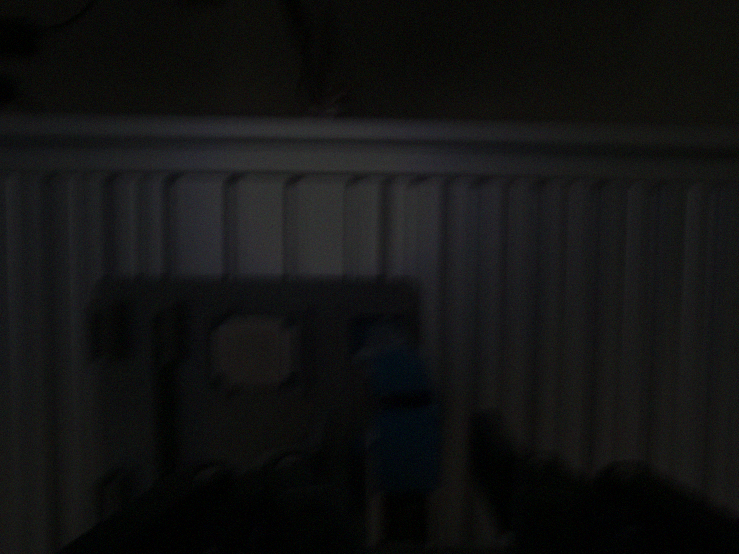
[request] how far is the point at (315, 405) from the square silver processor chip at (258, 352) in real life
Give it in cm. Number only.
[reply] 5.2
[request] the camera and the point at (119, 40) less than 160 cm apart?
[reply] Yes.
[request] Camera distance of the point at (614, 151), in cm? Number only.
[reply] 29.7
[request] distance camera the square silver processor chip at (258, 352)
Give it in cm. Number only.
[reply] 27.4
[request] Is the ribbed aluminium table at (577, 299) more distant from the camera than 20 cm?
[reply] Yes.
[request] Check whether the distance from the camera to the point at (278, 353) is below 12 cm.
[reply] No.
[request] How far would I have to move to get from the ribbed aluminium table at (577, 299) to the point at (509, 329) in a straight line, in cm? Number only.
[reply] 5.0
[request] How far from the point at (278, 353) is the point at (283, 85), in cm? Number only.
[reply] 97.8
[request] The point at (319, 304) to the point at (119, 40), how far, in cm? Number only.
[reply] 114.0
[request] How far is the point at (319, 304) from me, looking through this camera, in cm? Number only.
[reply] 28.8
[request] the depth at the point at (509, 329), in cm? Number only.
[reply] 29.9
